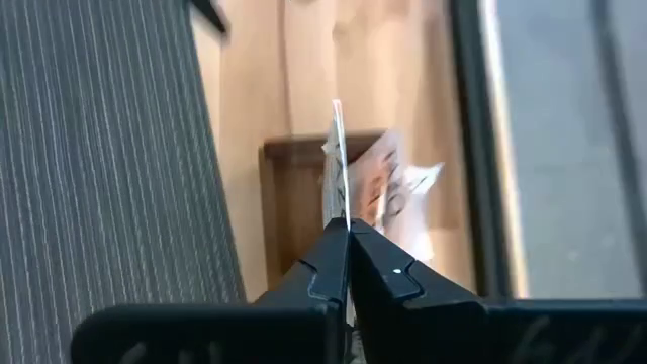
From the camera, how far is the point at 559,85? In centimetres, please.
124.9 centimetres.
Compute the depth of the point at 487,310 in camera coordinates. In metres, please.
0.036 metres.
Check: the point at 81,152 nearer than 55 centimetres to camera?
Yes.
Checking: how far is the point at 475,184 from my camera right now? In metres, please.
0.247 metres.
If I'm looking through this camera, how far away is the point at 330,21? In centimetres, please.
26.5 centimetres.
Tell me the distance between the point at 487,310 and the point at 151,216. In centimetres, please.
23.8 centimetres.
